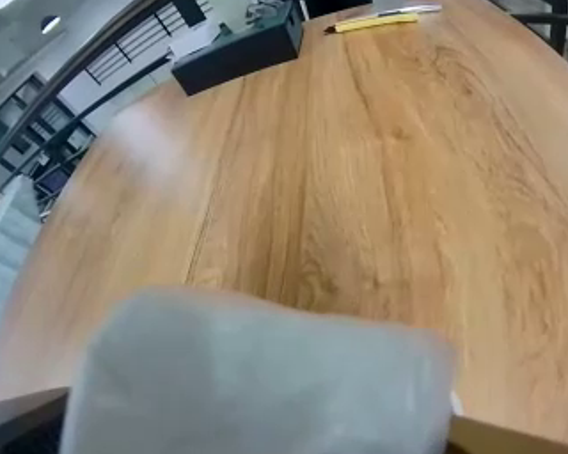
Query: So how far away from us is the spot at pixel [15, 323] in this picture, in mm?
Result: The camera is 318 millimetres from the spot at pixel [15, 323].
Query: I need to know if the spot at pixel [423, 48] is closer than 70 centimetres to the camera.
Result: Yes
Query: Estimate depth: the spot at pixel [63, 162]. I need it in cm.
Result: The depth is 136.1 centimetres.
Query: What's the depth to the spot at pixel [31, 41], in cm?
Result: Roughly 321.7 centimetres.
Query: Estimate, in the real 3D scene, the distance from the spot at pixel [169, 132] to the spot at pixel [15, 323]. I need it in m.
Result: The distance is about 0.481 metres.
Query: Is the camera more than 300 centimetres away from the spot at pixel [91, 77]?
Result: Yes
